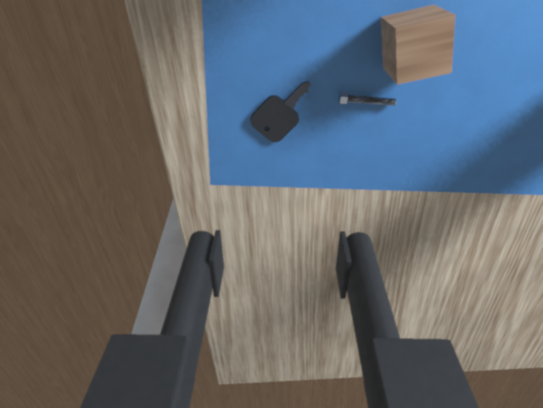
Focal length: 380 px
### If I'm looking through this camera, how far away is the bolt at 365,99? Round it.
25cm.

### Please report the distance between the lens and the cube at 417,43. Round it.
21cm.

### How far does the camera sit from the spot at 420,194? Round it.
31cm.

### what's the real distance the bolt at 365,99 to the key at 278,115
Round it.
6cm.

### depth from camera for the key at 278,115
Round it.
26cm.

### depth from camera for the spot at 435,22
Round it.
20cm.

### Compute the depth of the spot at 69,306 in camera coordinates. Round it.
177cm.

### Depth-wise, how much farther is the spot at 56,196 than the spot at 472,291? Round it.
103cm.

